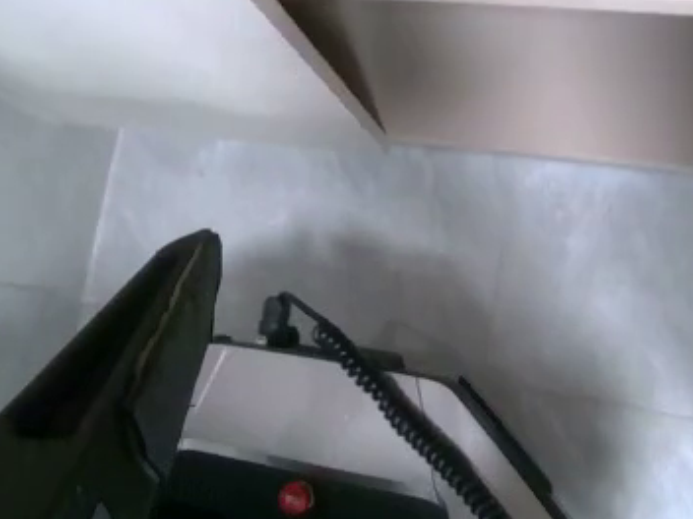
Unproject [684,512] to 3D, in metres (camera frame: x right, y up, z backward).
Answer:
(0.360, -0.271, -0.651)

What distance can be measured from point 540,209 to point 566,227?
0.04 meters

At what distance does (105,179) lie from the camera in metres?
0.94

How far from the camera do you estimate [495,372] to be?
0.74 m

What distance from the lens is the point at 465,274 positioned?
77.0cm

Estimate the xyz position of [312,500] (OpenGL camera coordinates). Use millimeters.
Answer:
(-28, -201, -543)

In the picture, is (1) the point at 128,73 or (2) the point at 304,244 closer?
(1) the point at 128,73

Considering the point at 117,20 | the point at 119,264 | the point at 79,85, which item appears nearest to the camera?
the point at 117,20

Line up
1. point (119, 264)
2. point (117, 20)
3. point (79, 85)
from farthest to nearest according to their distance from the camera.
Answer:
1. point (119, 264)
2. point (79, 85)
3. point (117, 20)

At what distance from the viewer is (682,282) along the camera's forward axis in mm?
689

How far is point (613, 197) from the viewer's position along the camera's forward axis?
0.73 m

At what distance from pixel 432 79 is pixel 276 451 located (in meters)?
0.41

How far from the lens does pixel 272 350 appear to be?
0.57 metres

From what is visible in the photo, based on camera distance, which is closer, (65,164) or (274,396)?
(274,396)

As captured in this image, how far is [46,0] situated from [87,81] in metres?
0.19

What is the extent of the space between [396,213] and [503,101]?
0.20 meters

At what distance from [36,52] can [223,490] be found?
406 mm

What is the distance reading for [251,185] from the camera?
87.5 cm

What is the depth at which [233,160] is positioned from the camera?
889mm

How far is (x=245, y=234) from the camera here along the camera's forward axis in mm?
868

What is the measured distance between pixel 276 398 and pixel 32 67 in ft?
1.23

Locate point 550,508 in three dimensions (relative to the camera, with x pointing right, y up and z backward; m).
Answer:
(0.161, -0.197, -0.495)

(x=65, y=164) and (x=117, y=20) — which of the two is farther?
(x=65, y=164)
